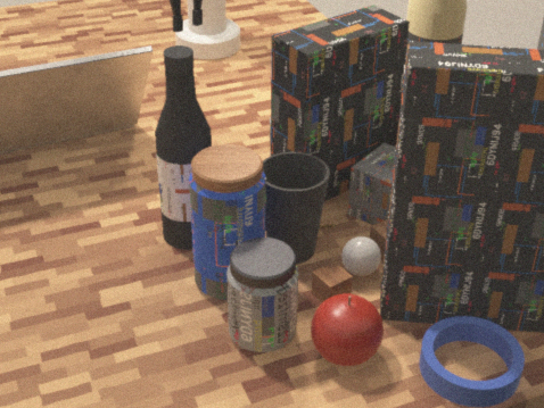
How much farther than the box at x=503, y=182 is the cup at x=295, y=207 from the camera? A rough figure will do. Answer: ~0.13 m
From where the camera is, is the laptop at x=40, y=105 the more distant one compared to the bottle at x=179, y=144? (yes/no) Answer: yes
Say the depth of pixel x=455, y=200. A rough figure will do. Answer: ~0.77 m
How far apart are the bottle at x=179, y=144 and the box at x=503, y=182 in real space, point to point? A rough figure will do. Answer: ~0.33 m
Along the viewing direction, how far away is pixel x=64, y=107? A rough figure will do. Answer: ~1.06 m
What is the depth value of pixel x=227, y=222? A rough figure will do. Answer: ~0.82 m
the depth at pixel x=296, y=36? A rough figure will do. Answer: ~0.94 m
